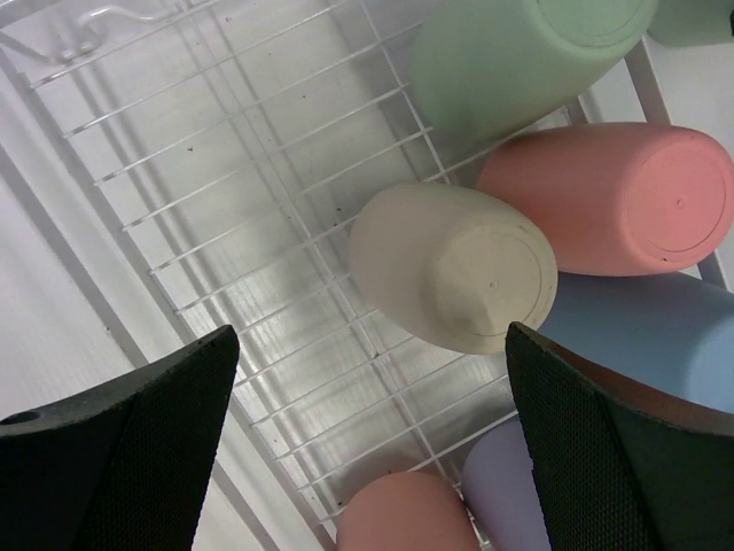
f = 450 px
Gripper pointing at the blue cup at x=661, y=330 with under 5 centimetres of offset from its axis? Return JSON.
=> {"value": false}
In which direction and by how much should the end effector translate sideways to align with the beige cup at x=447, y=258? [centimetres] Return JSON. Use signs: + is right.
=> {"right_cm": 2.7}
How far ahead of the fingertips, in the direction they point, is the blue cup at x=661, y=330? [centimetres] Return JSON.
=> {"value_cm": 2.3}
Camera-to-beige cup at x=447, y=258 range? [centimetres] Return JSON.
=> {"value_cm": 15.4}
